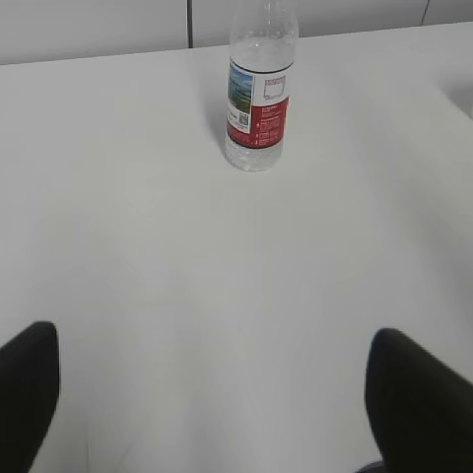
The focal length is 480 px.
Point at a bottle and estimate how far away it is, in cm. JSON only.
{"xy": [264, 32], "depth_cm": 40.3}
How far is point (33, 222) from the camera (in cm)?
47.3
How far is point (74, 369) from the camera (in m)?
0.37
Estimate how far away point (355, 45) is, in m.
0.71
